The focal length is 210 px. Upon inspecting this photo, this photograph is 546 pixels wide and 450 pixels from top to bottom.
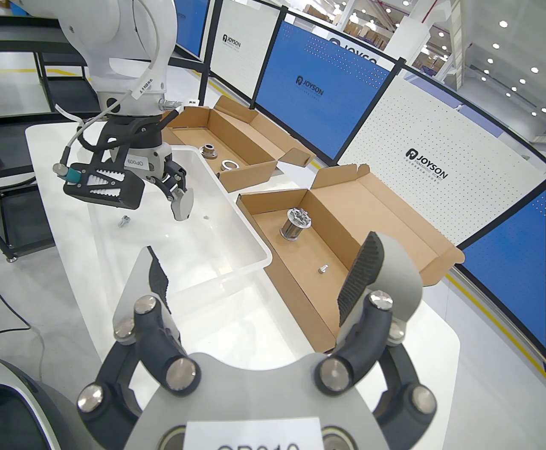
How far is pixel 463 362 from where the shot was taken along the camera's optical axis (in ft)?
4.22

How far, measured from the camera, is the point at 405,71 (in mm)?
1645

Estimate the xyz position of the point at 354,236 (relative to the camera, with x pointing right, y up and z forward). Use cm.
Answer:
(18.7, -3.3, 45.2)

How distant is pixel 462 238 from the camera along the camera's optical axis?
1.62m

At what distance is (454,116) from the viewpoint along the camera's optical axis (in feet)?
4.92

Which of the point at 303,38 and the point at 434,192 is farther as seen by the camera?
the point at 303,38

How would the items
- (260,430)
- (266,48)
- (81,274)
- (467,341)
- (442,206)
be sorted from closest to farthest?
(260,430) < (81,274) < (467,341) < (442,206) < (266,48)

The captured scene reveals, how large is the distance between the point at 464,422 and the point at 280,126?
2.87 metres

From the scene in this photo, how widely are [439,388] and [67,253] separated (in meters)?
0.66

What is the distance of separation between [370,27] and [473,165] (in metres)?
4.62

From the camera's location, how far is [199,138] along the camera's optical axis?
0.64 metres

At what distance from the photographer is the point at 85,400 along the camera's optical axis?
57mm

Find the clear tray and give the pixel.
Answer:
(264, 257)

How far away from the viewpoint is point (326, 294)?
40.2 cm

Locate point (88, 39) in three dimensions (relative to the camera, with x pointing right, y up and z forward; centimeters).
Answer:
(-17.5, 17.8, 18.1)

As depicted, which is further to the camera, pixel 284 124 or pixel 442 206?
pixel 284 124

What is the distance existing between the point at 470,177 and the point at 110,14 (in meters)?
2.18

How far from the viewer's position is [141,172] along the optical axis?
0.953 feet
